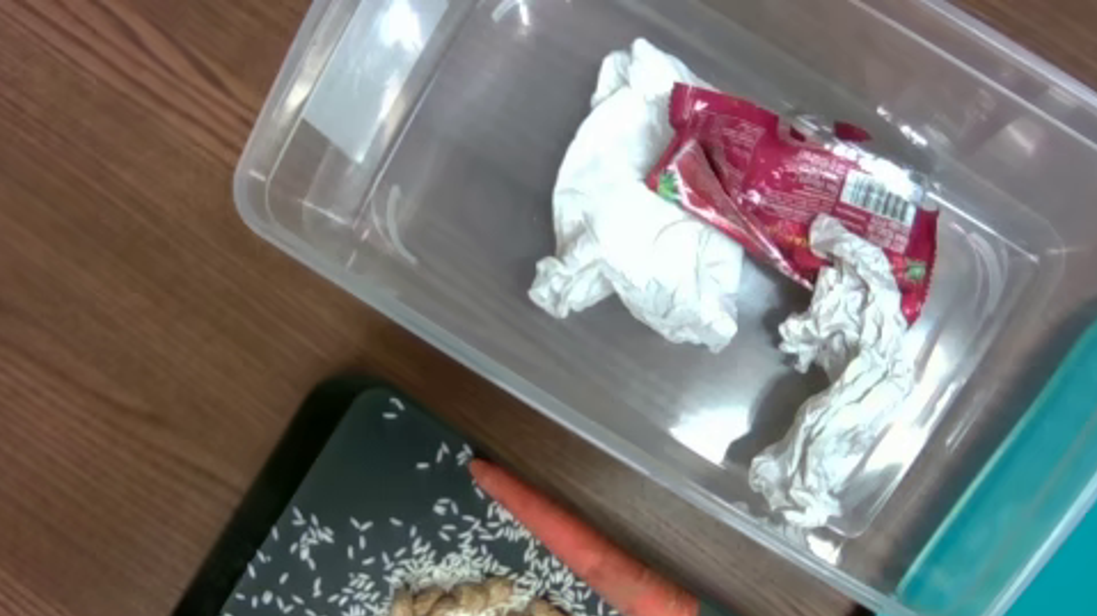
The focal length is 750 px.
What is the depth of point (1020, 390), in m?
0.351
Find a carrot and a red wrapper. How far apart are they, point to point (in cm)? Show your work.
Carrot: at (651, 598), depth ≈ 34.4 cm
Red wrapper: at (756, 172), depth ≈ 30.8 cm
Offset across the image ≈ 19.0 cm
Depth offset = 34.4 - 30.8 = 3.6 cm
Total distance = sqrt(offset across the image^2 + depth offset^2) = sqrt(19.0^2 + 3.6^2) = 19.3 cm
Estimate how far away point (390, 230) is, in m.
0.361
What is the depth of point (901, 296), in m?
0.310
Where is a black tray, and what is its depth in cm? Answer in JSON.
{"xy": [390, 456], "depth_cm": 37.2}
